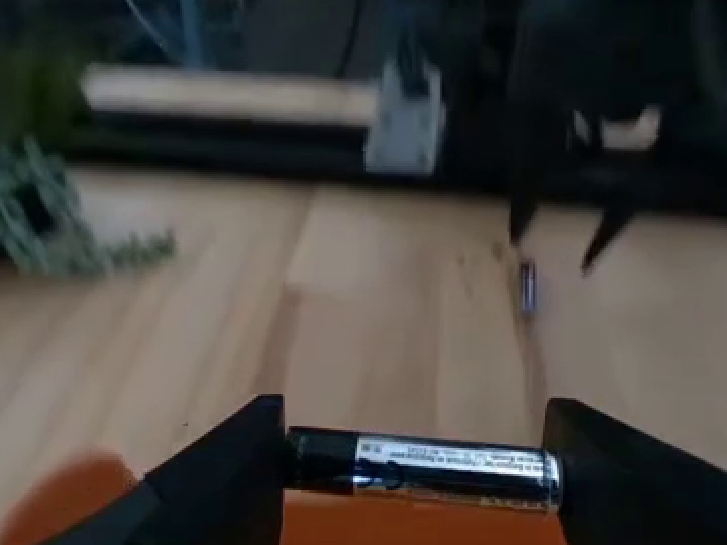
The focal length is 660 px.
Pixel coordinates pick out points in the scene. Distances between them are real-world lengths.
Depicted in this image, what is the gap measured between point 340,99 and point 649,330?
0.339m

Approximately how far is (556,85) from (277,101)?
1.260 ft

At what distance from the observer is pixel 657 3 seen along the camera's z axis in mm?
225

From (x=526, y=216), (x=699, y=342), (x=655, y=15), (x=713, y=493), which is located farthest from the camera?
(x=699, y=342)

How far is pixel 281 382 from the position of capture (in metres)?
0.327

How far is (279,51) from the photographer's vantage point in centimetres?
283.1

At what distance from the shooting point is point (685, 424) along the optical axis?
0.314m

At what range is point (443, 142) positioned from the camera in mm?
474

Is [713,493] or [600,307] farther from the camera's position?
[600,307]

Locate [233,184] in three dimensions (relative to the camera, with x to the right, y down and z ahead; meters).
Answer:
(-0.095, -0.063, 0.479)

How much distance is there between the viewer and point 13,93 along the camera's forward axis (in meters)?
0.369

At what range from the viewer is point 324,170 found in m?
0.475

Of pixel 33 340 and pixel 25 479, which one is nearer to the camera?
pixel 25 479

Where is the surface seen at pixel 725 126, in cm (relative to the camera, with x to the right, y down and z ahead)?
(13.4, -5.4, 24.5)

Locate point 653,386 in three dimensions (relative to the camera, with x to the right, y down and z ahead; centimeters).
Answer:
(14.8, 5.9, 33.3)

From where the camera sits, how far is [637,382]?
1.100ft

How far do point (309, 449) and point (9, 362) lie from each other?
29.5 cm

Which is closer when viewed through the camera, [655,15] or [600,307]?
[655,15]

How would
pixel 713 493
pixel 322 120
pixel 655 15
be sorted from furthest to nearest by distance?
pixel 322 120 → pixel 655 15 → pixel 713 493

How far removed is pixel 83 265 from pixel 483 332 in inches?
9.37

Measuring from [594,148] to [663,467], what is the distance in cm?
45.8

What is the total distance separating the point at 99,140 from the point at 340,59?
7.951 ft

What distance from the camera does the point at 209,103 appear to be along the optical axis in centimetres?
56.4
